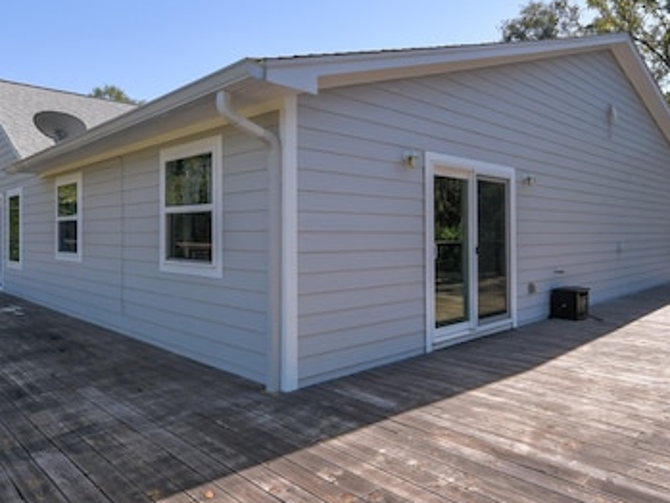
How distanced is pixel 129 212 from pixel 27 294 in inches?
183

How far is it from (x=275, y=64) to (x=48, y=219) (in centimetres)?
672

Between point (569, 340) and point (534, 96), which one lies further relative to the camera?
point (534, 96)

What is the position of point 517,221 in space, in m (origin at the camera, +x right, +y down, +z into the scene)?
(2.24, -0.37, 6.03)

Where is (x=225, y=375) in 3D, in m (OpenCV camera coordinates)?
(-0.92, 1.05, 4.58)

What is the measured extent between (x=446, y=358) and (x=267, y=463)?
2.47 m

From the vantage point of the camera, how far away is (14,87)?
1190cm

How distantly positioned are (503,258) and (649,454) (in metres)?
3.39

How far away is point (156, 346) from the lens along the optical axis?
5.74 m

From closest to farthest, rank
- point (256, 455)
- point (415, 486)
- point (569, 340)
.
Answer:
point (415, 486) → point (256, 455) → point (569, 340)

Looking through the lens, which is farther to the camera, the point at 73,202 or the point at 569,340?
the point at 73,202

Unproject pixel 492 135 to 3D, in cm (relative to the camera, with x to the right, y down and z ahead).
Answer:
(183, -135, 570)

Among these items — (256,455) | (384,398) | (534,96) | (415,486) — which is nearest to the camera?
(415,486)

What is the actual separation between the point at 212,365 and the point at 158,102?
2372mm

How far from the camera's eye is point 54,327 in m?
6.98

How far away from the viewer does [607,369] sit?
14.1 feet

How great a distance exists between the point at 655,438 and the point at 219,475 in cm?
245

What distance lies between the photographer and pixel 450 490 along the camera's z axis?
7.94 feet

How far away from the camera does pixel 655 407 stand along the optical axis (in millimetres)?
3354

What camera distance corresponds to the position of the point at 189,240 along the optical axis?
5.21 meters

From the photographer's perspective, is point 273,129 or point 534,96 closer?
point 273,129

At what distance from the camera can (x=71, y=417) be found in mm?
3662

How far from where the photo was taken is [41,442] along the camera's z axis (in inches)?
128
